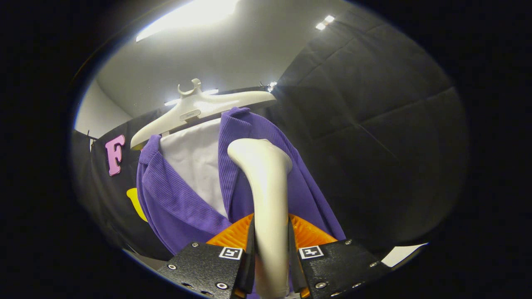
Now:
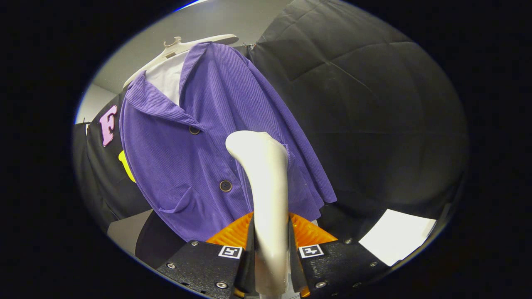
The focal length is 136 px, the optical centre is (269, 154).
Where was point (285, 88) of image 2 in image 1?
[305, 145]
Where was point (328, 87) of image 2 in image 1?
[353, 152]
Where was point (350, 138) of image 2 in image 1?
[368, 200]
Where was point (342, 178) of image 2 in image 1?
[356, 232]
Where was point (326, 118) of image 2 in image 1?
[347, 181]
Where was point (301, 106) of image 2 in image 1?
[322, 167]
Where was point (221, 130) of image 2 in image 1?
hidden
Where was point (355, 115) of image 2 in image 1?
[376, 181]
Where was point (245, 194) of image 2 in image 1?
hidden
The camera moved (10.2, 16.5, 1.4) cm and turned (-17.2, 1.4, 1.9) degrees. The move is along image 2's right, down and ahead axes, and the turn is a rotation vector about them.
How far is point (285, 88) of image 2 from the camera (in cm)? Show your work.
Match in image 1: (305, 145)
Lens distortion: too large to triangulate
Estimated depth ≈ 77.2 cm
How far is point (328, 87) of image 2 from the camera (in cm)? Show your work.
Match in image 1: (353, 152)
Lens distortion: too large to triangulate
Estimated depth ≈ 50.9 cm
